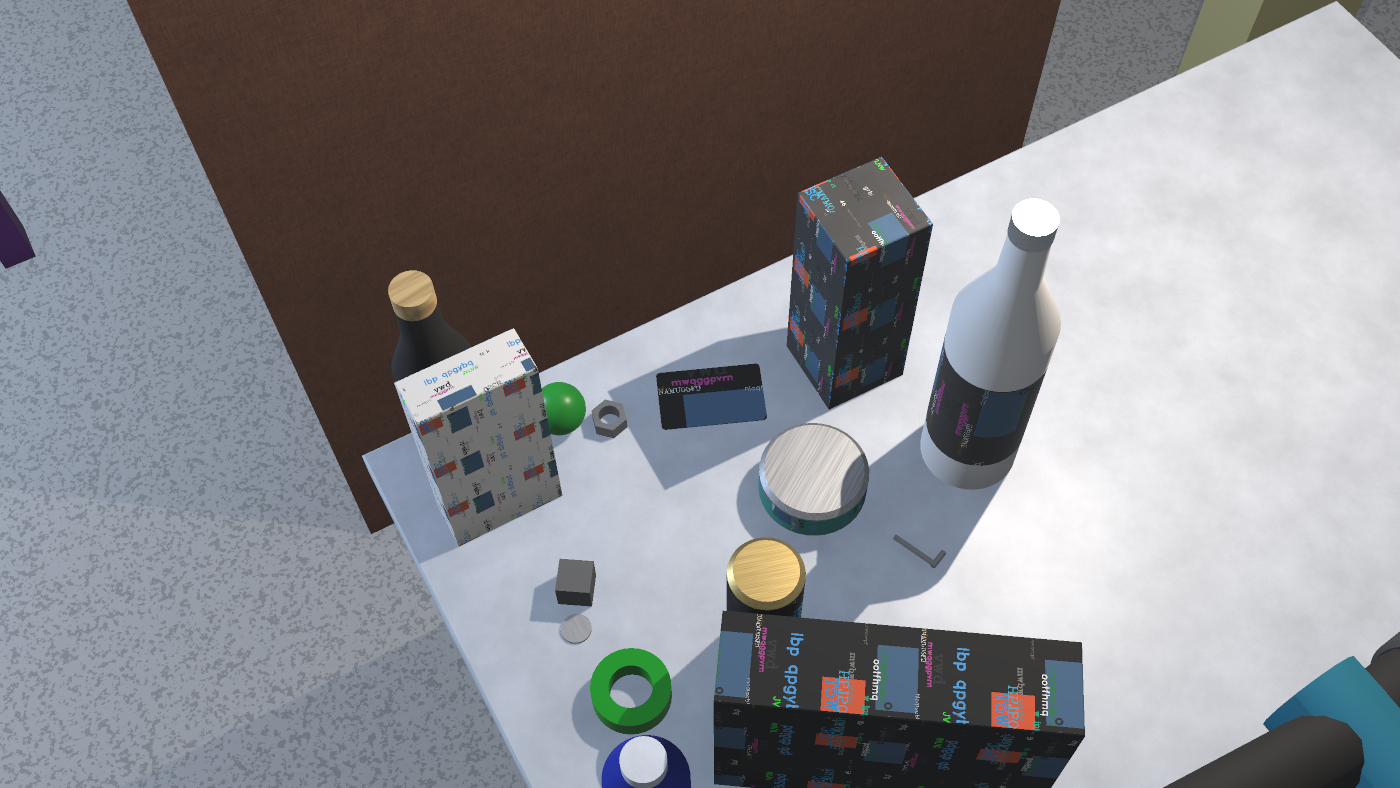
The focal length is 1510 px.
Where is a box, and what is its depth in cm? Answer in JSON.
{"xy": [891, 706], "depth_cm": 91.8}
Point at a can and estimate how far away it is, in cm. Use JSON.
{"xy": [813, 479], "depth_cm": 115.5}
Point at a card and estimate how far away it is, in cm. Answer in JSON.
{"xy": [711, 396], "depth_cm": 123.4}
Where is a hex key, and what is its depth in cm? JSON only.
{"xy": [920, 553], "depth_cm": 115.6}
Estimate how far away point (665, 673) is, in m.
1.09
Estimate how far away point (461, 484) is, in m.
1.09
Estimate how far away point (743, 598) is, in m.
1.00
